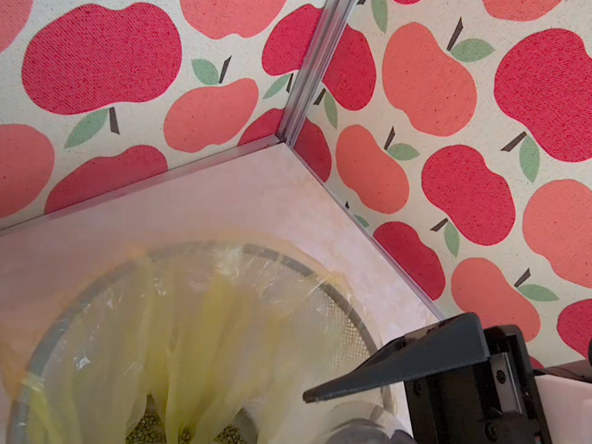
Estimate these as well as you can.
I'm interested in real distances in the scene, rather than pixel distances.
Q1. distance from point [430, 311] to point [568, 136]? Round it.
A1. roughly 0.37 metres

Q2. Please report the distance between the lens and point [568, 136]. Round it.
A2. roughly 0.54 metres

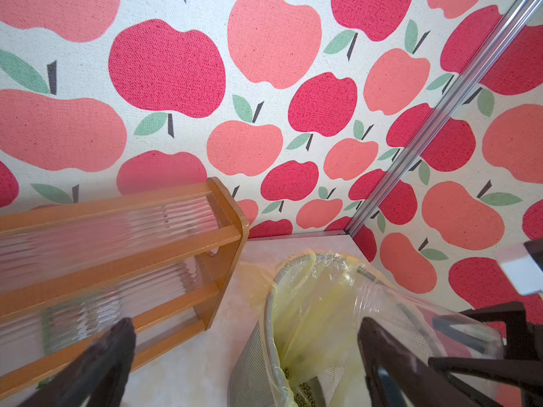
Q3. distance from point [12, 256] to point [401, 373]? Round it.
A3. roughly 0.28 metres

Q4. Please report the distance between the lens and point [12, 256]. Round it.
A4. roughly 0.18 metres

